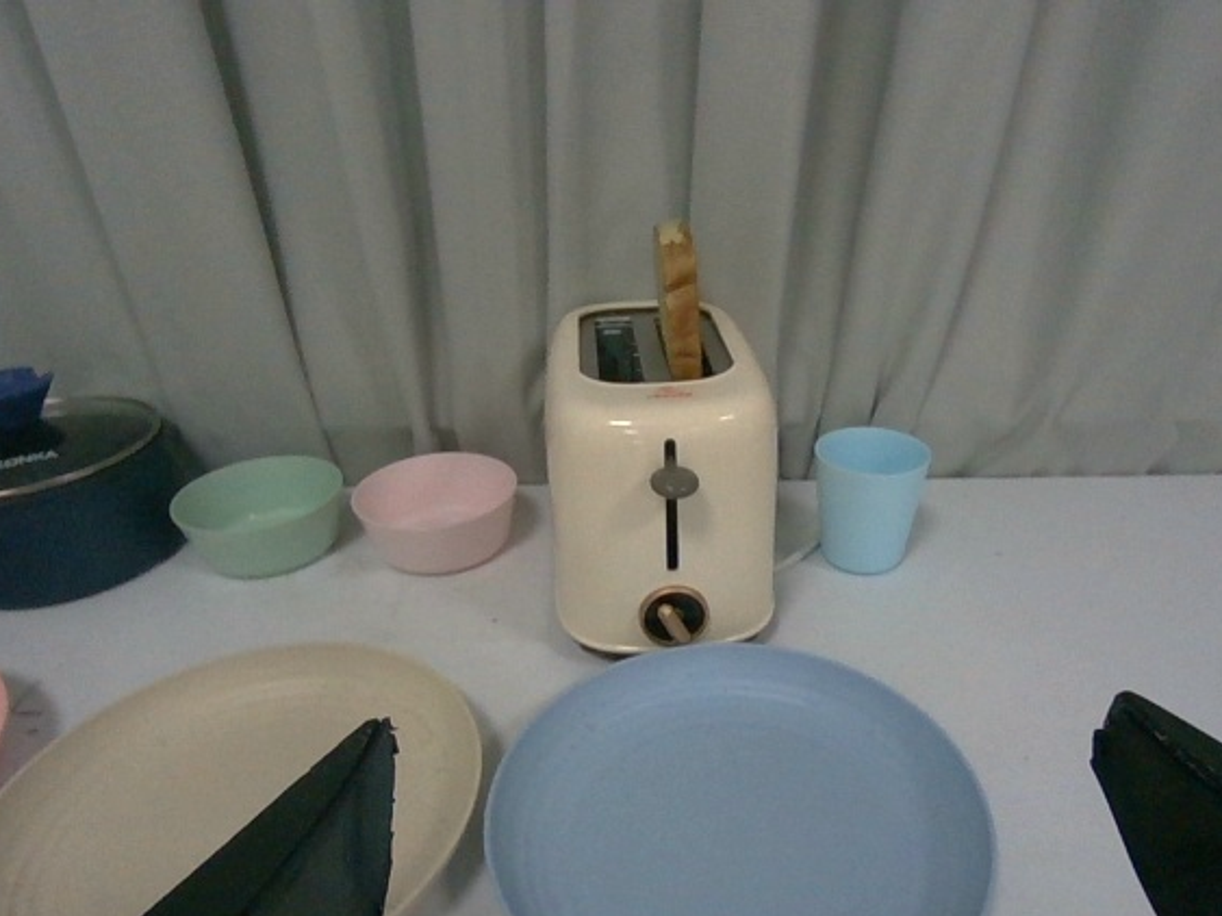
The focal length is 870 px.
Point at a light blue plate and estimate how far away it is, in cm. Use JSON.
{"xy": [739, 841], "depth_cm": 40.1}
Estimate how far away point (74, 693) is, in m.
0.520
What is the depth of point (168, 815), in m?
0.417
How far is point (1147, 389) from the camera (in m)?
0.660
